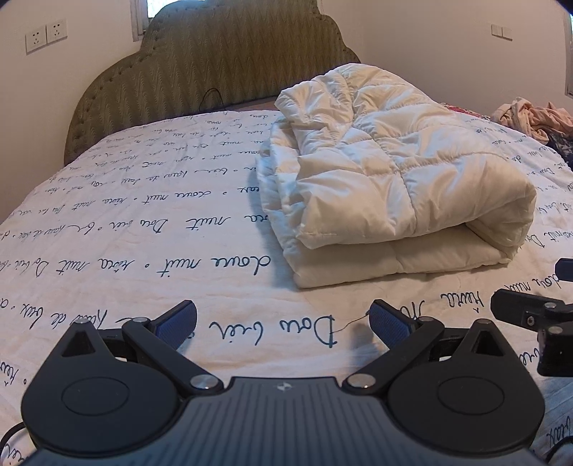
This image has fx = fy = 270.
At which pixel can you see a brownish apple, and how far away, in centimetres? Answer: Not in the image
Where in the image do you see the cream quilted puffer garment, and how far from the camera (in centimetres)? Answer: (386, 186), 18 centimeters
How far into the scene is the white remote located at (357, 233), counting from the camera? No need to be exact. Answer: Not in frame
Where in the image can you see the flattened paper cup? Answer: Flattened paper cup not found
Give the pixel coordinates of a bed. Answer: (144, 228)
